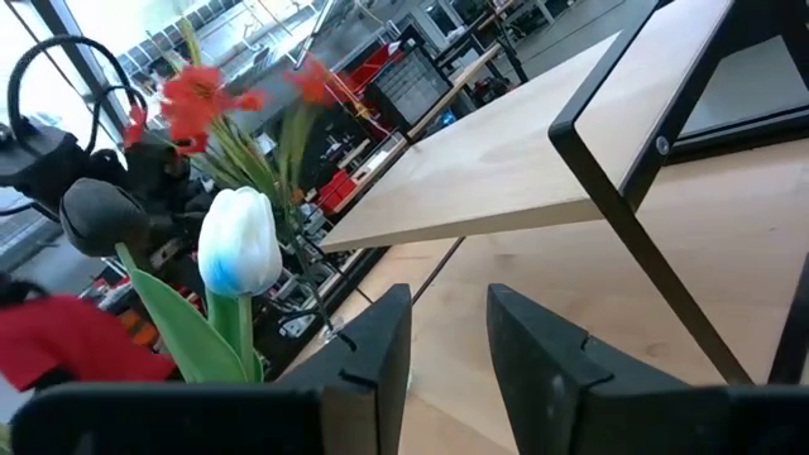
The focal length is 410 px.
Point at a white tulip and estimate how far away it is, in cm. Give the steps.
Position in the image: (240, 252)
Edges: (229, 190), (244, 294)
Size in pixels = sqrt((244 - 229)**2 + (294 - 190)**2) = 105 px
True size ~ 4.5 cm
Depth = focal length * true size / size in pixels = 410 * 4.5 / 105 = 17.6 cm
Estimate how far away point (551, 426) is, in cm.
6.9
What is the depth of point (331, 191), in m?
2.437
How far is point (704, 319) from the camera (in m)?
0.166
